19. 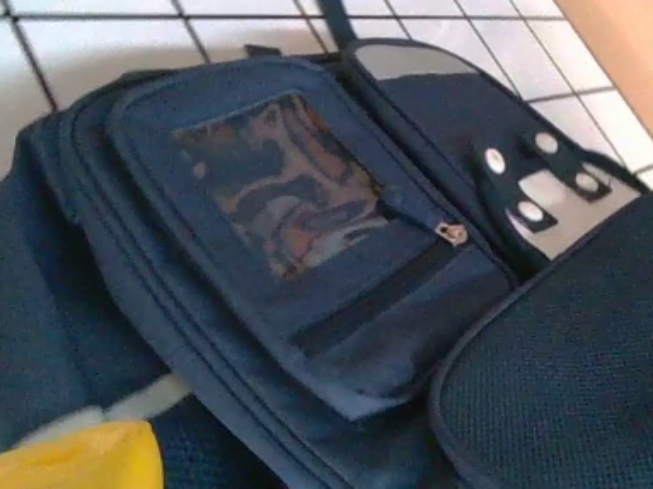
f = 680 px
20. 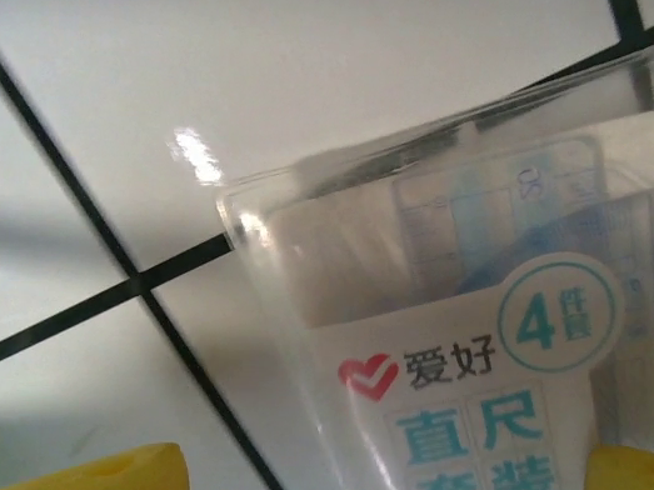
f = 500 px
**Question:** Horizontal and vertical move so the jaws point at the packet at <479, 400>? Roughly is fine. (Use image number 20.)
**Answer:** Right: 2 centimetres and up: 1 centimetre

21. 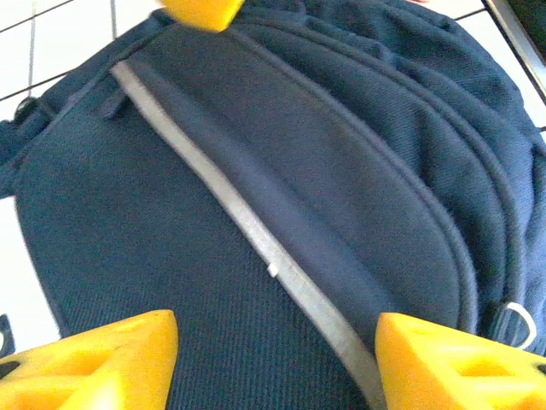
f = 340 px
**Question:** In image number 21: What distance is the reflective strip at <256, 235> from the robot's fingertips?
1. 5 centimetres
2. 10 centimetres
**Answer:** 1. 5 centimetres

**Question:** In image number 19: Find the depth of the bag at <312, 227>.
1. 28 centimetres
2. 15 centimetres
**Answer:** 1. 28 centimetres

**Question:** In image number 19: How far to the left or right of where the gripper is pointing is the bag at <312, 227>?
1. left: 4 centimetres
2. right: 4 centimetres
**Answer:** 1. left: 4 centimetres

